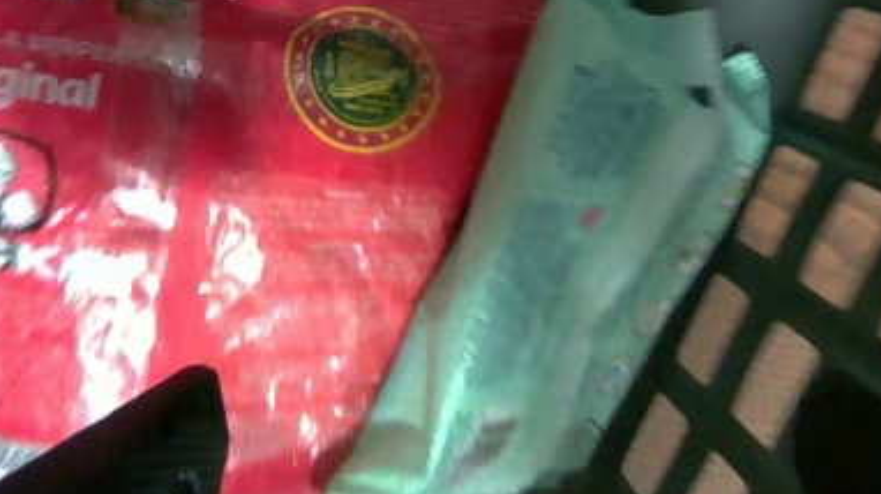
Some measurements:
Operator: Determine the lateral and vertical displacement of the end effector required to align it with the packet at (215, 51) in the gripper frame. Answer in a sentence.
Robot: The gripper is lined up with the packet at (215, 51) once it moves 47 mm left and 31 mm up.
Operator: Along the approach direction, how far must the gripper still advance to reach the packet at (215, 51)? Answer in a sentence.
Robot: The forward offset of the packet at (215, 51) from the gripper's fingertips along the gripper's pointing direction is 47 mm.
